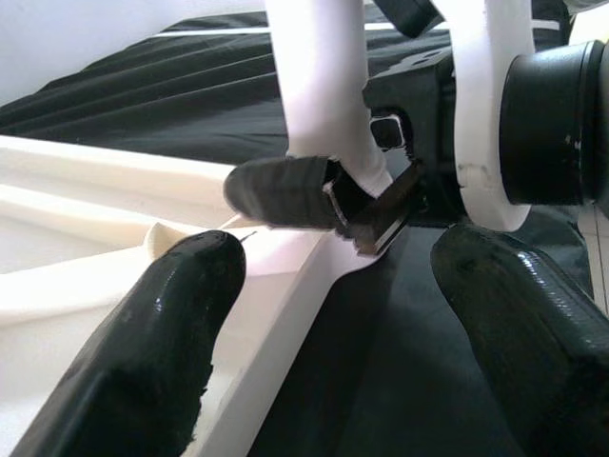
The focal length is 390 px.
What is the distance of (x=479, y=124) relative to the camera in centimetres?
10.3

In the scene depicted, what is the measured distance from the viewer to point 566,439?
0.06 meters

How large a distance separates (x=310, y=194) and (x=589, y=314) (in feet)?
0.24

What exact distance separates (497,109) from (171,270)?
0.296ft

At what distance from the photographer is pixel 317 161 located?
11.7 cm

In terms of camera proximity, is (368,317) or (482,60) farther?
(368,317)

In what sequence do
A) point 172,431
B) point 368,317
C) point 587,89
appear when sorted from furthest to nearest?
point 368,317
point 587,89
point 172,431

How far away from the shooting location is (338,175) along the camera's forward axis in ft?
0.38

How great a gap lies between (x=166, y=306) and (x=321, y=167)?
0.212 ft

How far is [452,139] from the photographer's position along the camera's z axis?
10.8 cm

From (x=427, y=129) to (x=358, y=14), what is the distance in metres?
0.07

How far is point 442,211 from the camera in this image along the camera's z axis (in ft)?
0.41

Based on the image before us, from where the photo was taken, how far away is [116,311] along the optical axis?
68 millimetres

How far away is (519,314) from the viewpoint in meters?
0.07

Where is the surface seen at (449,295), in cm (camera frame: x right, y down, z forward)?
(3.4, 1.7, 9.4)

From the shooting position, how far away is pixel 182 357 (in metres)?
0.06

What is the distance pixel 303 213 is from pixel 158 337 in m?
0.07

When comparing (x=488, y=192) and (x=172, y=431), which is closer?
(x=172, y=431)

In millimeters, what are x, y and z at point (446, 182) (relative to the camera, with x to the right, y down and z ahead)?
(41, -13, 116)

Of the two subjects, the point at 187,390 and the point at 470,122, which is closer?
the point at 187,390

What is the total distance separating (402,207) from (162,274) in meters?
0.07

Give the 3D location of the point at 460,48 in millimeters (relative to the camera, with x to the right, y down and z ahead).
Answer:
(40, -47, 101)

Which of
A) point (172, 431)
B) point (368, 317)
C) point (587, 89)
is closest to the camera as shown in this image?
point (172, 431)
